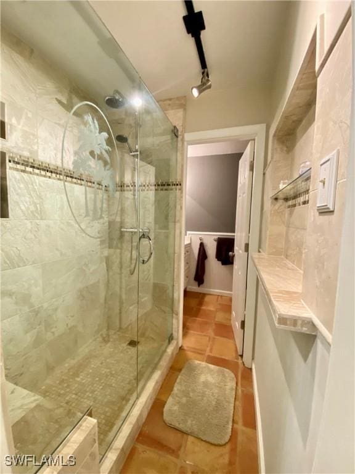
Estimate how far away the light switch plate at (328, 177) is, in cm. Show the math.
Edges: (330, 154), (324, 213)
Actual size ≈ 13.8 cm
Apparent size = sqrt((330 - 324)^2 + (213 - 154)^2) = 59 px
Focal length ≈ 190 px
Depth = focal length * actual size / apparent size = 190 * 13.8 / 59 = 44.4 cm
